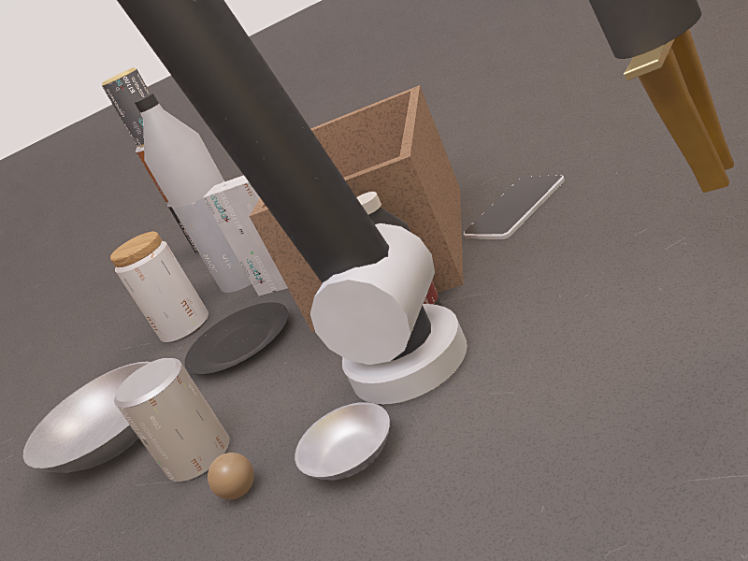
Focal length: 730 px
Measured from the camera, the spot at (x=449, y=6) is 2656 mm away.
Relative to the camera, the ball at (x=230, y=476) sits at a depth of 663 mm.
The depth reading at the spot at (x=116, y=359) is 1095 mm.
